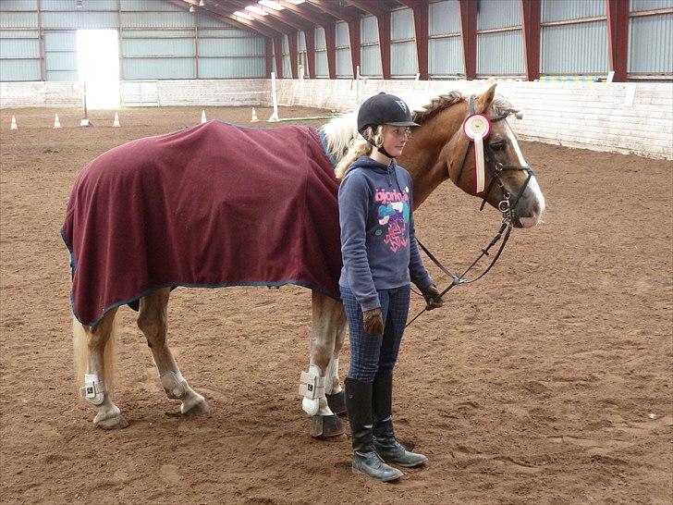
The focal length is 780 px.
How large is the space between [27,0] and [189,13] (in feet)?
26.1

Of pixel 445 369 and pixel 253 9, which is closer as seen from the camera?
pixel 445 369

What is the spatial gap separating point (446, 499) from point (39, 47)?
131 feet

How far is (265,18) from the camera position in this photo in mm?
39594

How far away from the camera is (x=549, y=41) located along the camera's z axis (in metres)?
18.7

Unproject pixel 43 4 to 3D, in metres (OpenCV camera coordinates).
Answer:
(-14.49, -12.29, 38.47)

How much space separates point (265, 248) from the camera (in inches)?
151

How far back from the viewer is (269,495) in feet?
11.2

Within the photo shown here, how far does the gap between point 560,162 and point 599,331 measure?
880 cm

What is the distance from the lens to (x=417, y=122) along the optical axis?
3877mm

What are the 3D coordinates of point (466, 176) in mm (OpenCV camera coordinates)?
(645, -379, 3859)

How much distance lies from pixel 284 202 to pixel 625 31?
44.7ft

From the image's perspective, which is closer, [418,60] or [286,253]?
[286,253]

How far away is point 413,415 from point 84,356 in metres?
1.83

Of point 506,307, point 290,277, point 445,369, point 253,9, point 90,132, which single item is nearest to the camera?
point 290,277

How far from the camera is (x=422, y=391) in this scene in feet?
15.4

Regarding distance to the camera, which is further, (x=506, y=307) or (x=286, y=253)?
(x=506, y=307)

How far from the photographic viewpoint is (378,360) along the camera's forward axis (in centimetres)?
350

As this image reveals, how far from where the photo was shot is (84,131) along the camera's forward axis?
22391mm

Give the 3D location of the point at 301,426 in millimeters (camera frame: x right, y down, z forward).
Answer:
(-188, 945, 4215)

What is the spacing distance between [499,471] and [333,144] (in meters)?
1.77

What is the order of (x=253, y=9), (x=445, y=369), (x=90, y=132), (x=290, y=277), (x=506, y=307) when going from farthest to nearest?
(x=253, y=9) → (x=90, y=132) → (x=506, y=307) → (x=445, y=369) → (x=290, y=277)

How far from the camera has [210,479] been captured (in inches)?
142
